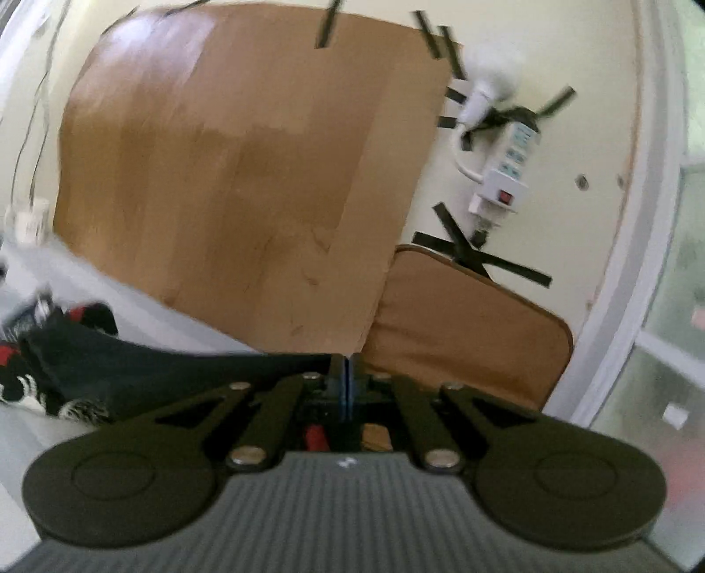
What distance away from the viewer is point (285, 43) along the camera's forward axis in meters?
0.355

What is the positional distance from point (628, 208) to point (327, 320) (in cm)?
44.9

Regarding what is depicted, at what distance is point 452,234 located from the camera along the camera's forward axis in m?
0.372

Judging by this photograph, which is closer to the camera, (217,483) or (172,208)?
(217,483)

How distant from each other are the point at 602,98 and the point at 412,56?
11.38 inches

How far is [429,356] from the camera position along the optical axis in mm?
377

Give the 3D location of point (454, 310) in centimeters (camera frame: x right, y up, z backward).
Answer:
(11.5, -1.3, -37.1)

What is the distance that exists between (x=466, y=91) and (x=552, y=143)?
0.130m

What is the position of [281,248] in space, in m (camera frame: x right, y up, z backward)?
(-0.094, 0.064, -0.404)

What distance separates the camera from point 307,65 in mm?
360

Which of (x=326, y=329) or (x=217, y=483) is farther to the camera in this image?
(x=326, y=329)

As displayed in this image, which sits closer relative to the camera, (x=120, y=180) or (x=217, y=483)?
(x=217, y=483)

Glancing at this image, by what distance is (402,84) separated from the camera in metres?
0.353

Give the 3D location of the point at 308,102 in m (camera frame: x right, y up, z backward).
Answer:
(-0.063, 0.258, -0.370)

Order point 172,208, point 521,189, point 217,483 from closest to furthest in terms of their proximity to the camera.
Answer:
1. point 217,483
2. point 521,189
3. point 172,208

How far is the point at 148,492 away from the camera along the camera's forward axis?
0.134 feet

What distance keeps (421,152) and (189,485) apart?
395 mm

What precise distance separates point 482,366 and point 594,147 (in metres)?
0.340

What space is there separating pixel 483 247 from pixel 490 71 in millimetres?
223

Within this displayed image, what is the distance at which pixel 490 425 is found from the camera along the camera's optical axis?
0.220 ft

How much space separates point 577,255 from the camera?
350 millimetres

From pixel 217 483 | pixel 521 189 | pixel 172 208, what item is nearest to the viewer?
pixel 217 483

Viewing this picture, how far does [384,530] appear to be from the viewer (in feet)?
0.130
